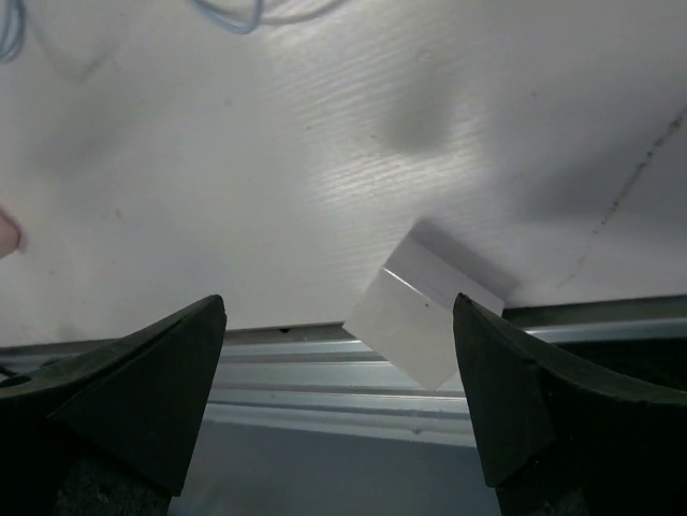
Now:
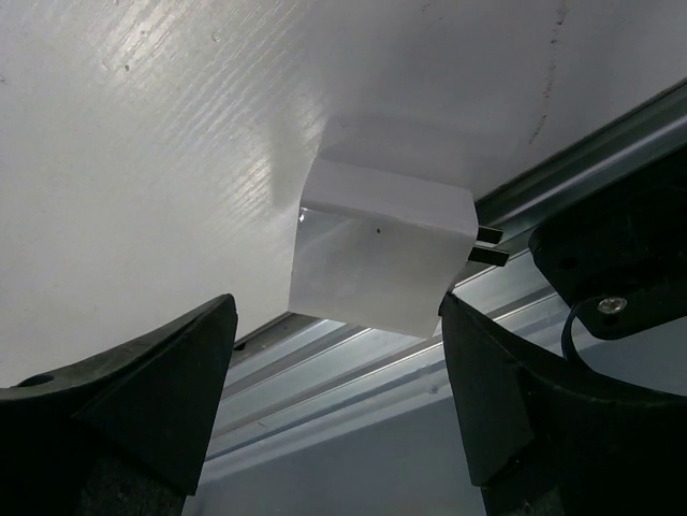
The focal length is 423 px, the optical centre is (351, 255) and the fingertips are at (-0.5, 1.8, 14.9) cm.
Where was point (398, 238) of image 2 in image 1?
[439, 315]
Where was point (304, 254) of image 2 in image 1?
[370, 297]
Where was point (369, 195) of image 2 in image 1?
[432, 278]
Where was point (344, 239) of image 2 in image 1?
[401, 299]
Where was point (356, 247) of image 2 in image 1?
[407, 308]
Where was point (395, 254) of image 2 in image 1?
[431, 324]
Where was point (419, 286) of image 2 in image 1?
[437, 351]
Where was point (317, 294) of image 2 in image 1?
[366, 324]
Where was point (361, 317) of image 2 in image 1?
[388, 353]
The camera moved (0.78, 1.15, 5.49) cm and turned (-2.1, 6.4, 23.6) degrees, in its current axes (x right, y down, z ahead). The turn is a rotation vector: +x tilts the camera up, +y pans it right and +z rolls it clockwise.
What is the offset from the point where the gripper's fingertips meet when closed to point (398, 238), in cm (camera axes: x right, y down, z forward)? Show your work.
Same point in image 1: (439, 315)
Lens distortion: small
Without the rotation = (439, 315) rotated by (2.1, -6.4, -23.6) degrees = (405, 269)
Shift in y = 269 - 238 = 31 px
Pixels from centre = 269 - 255 = 14 px
Depth = (focal length × move down - pixels from centre × move ahead) / shift = (423 × 1.15 - 14 × 5.49) / 31 = (486.45 - 76.86) / 31 = 409.59 / 31 = 13.2 cm
Right of the camera = (x - centre x) × depth / focal length = (398 - 351) × 13.2 / 423 = 1.5 cm
Down from the camera = (y - centre y) × depth / focal length = (238 - 255) × 13.2 / 423 = -0.5 cm
Offset = (right, down, depth) - fingertips = (1.5, -0.5, 13.2) - (-0.5, 1.8, 14.9) = (2.0, -2.3, -1.7) cm
Between the fingers? no
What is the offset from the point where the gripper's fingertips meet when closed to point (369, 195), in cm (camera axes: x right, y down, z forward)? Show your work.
Same point in image 1: (432, 278)
Lens distortion: small
Without the rotation = (432, 278) rotated by (2.1, -6.4, -23.6) degrees = (384, 238)
Shift in y = 238 - 195 = 43 px
Pixels from centre = 238 - 255 = -17 px
Depth = (focal length × move down - pixels from centre × move ahead) / shift = (423 × 1.15 - (-17) × 5.49) / 43 = (486.45 - (-93.33)) / 43 = 579.78 / 43 = 13.5 cm
Right of the camera = (x - centre x) × depth / focal length = (369 - 351) × 13.5 / 423 = 0.6 cm
Down from the camera = (y - centre y) × depth / focal length = (195 - 255) × 13.5 / 423 = -1.9 cm
Offset = (right, down, depth) - fingertips = (0.6, -1.9, 13.5) - (-0.5, 1.8, 14.9) = (1.1, -3.7, -1.4) cm
Between the fingers? no
